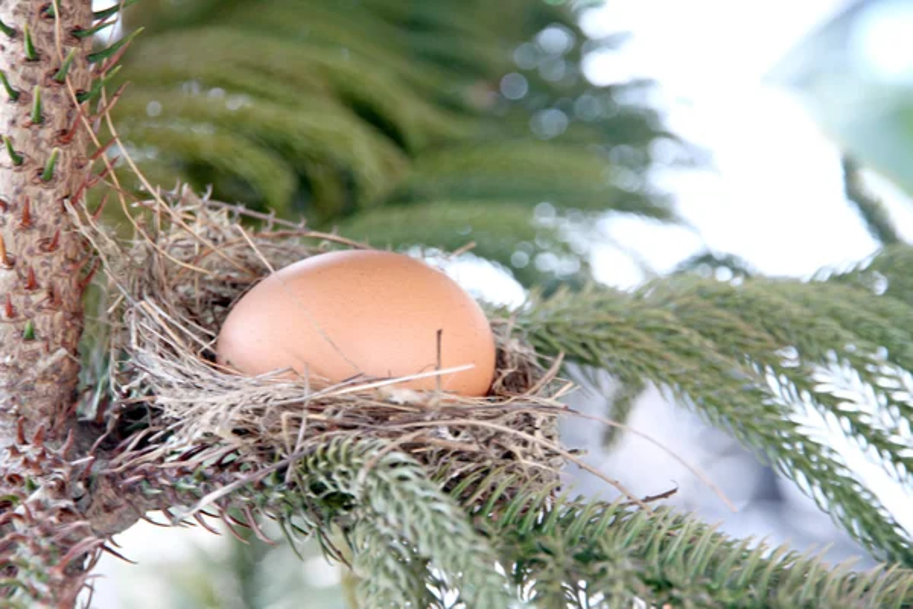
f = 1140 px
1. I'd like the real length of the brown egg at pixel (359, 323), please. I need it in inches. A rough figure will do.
2 in
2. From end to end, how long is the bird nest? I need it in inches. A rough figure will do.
4 in
